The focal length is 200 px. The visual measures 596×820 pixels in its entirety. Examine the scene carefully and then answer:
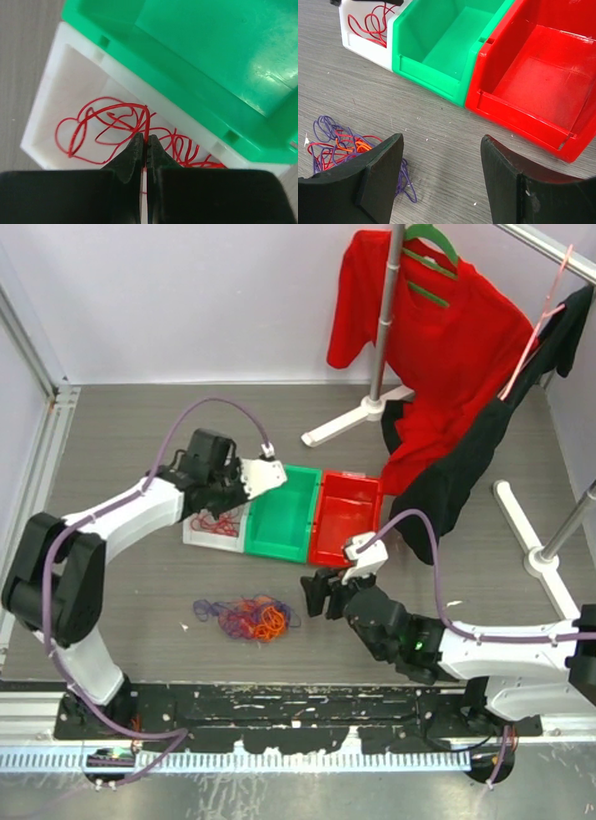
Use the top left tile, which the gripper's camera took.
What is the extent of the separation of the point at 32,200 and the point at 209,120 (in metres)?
0.09

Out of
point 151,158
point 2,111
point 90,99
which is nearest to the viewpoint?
point 151,158

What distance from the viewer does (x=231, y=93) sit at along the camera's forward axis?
167 mm

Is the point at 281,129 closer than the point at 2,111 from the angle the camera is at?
Yes

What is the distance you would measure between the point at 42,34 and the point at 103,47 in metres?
0.16

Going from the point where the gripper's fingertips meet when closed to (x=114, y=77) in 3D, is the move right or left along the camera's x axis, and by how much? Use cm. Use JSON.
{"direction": "left", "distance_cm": 1.8}

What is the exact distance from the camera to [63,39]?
129 millimetres

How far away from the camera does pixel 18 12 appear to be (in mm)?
238

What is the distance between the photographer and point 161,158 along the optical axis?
0.10 meters

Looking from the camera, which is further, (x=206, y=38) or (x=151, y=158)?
(x=206, y=38)

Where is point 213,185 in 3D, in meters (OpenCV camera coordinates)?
(0.011, 0.012, 0.033)

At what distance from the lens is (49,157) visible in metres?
0.17

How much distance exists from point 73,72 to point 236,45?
129mm

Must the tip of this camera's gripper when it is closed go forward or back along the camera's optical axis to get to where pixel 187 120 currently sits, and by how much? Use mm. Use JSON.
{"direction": "back", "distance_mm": 36}

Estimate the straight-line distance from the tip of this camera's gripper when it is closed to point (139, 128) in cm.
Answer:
5.7

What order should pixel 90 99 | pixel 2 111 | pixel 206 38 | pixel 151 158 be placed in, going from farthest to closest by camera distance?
1. pixel 2 111
2. pixel 90 99
3. pixel 206 38
4. pixel 151 158

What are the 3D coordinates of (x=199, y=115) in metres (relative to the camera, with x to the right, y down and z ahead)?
(0.027, 0.002, 0.109)

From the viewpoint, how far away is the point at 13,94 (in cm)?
28.3

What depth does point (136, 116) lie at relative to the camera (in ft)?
0.67

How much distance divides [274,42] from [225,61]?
36 millimetres

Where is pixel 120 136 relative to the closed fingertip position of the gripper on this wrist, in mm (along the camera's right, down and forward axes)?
(-27, 8, 69)

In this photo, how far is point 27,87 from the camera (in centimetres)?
26.7

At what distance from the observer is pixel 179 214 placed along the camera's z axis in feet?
0.10

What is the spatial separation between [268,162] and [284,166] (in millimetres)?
30

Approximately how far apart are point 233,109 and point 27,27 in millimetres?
248

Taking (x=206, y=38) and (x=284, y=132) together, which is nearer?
(x=284, y=132)

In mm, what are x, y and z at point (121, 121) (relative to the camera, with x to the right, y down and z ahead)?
(-29, 10, 209)
